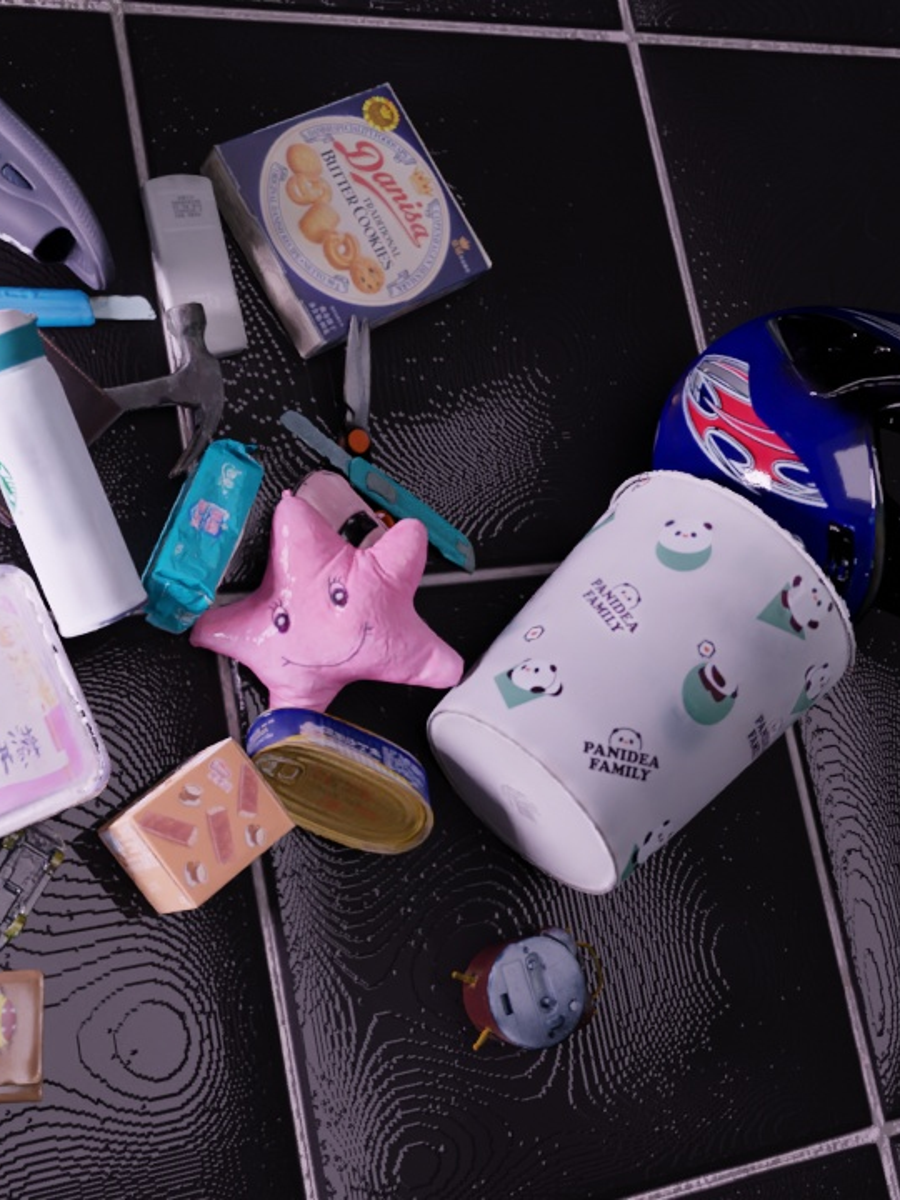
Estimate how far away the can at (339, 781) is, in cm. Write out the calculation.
Endpoints: (245, 744), (433, 820)
Physical size ≈ 14.8 cm
Size in pixels = √((433 − 245)² + (820 − 744)²) = 203 px
Focal length ≈ 1530 px
Distance from the camera = focal length × physical size ÷ size in pixels = 1530 × 14.8 ÷ 203 = 111.5 cm
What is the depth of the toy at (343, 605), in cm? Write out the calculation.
Endpoints: (270, 534), (464, 668)
Physical size ≈ 17.2 cm
Size in pixels = √((464 − 270)² + (668 − 534)²) = 236 px
Distance from the camera = focal length × physical size ÷ size in pixels = 1530 × 17.2 ÷ 236 = 111.5 cm
